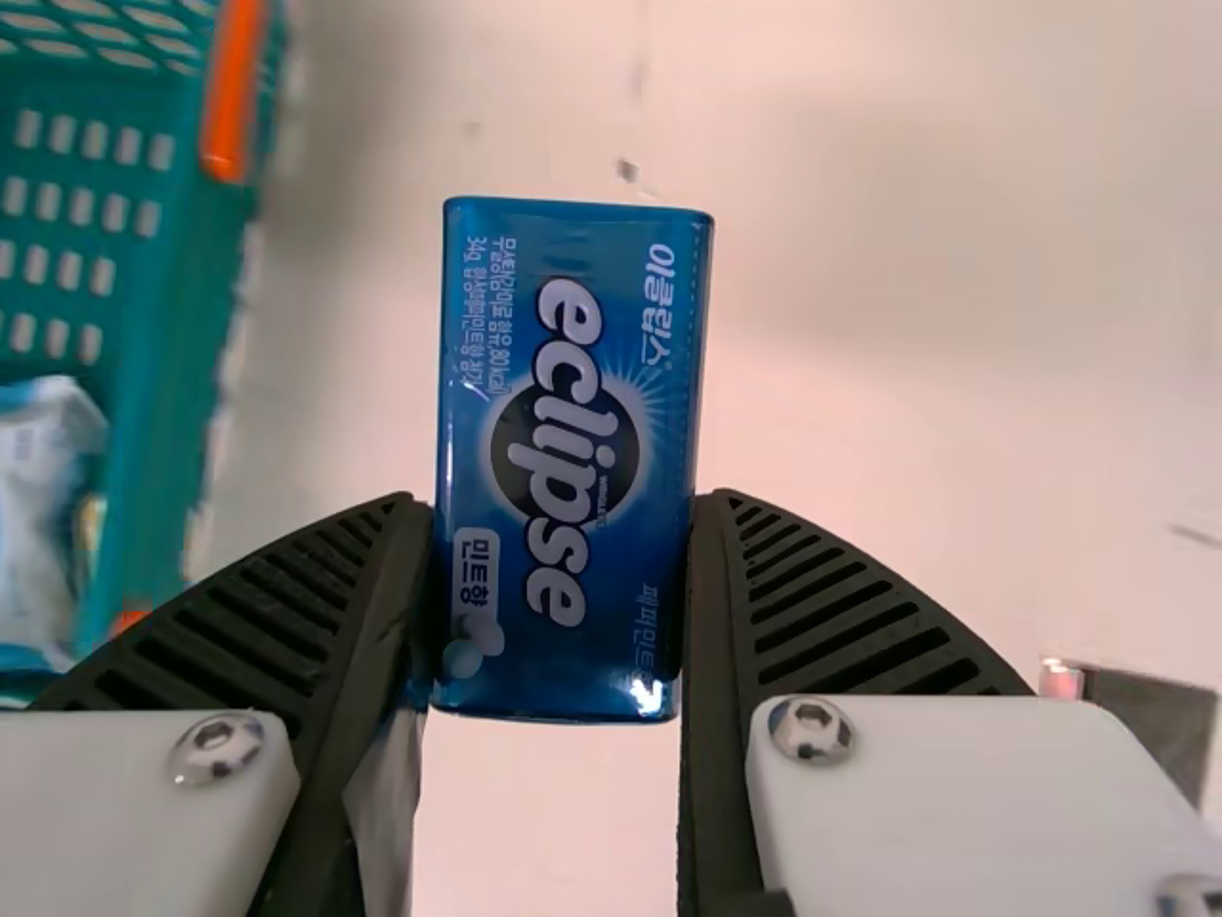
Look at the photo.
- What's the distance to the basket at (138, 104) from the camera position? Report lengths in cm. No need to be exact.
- 26 centimetres
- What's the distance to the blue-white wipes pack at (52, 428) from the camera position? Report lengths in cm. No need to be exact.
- 25 centimetres
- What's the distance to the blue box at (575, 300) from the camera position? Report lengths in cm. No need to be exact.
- 11 centimetres
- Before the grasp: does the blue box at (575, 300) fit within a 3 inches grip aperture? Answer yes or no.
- yes
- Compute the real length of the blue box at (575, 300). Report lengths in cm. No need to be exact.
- 8 centimetres
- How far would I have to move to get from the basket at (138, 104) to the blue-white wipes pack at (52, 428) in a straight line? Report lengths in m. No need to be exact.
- 0.12 metres
